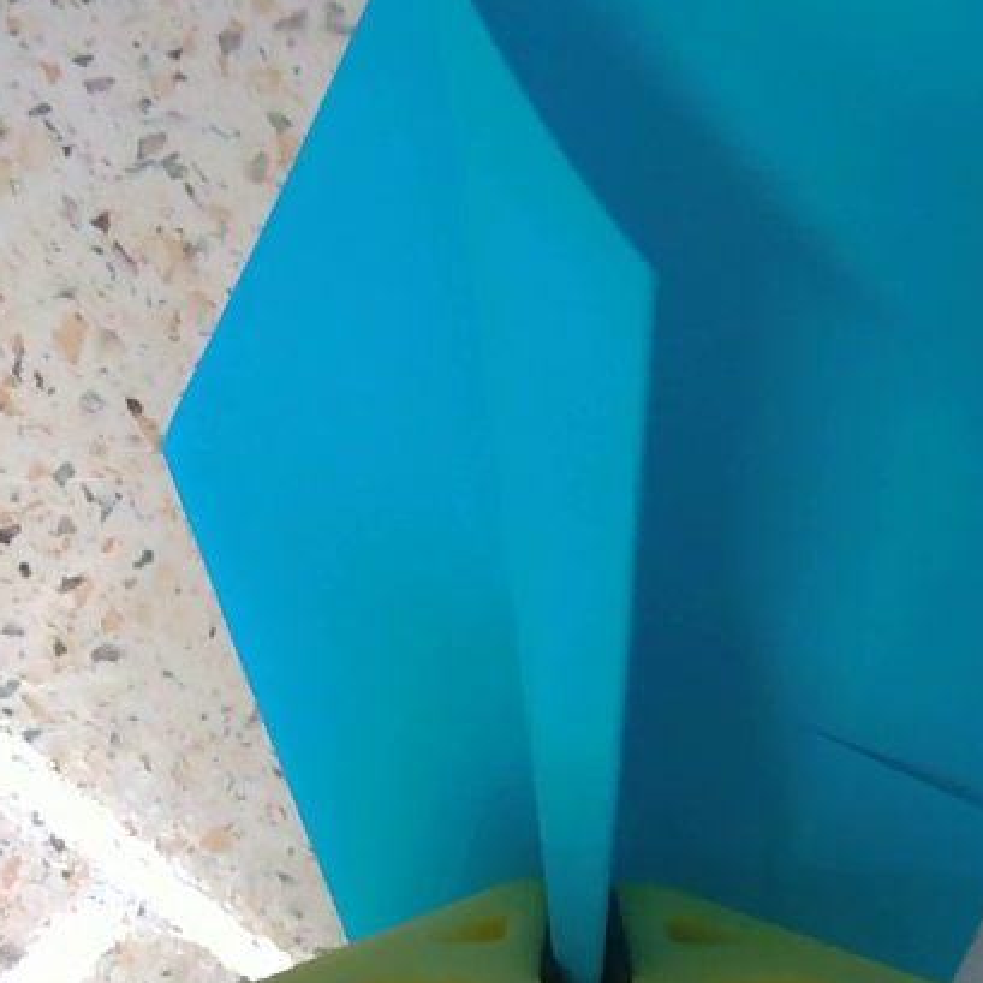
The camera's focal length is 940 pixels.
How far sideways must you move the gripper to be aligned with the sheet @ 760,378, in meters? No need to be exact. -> Right by 0.02 m
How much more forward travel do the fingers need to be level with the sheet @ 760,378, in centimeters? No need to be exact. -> 3 cm
